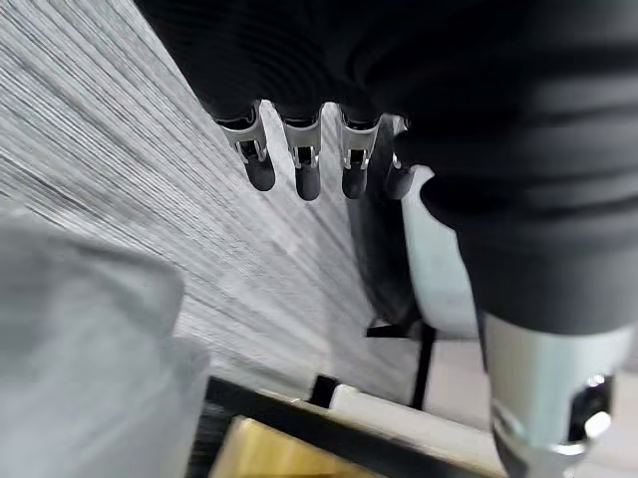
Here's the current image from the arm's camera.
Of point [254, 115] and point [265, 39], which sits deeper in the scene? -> Point [254, 115]
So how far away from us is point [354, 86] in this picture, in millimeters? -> About 70 mm
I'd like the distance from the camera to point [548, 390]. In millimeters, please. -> About 62 mm
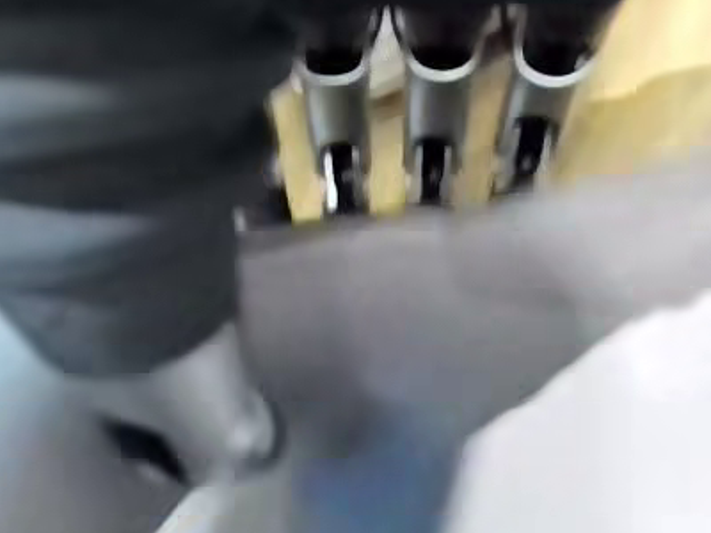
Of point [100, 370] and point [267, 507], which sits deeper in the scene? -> Point [267, 507]
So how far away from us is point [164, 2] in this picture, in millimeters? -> About 50 mm
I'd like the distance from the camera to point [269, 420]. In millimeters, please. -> About 111 mm
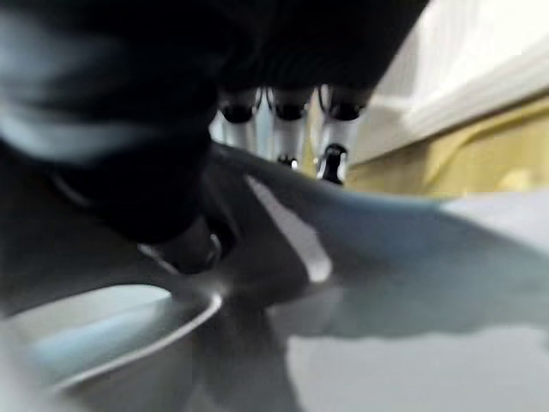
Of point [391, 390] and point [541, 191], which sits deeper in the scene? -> Point [541, 191]
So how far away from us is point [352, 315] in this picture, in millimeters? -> About 110 mm
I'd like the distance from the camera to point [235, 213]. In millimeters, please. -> About 112 mm
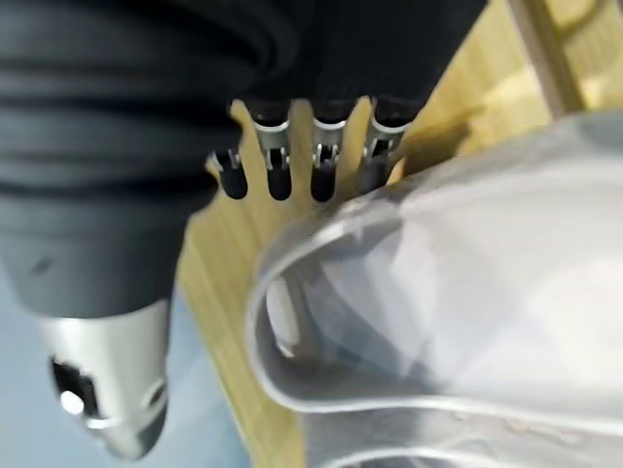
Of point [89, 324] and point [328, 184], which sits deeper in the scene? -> Point [328, 184]
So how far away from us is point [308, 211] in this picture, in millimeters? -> About 230 mm
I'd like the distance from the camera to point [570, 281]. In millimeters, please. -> About 144 mm
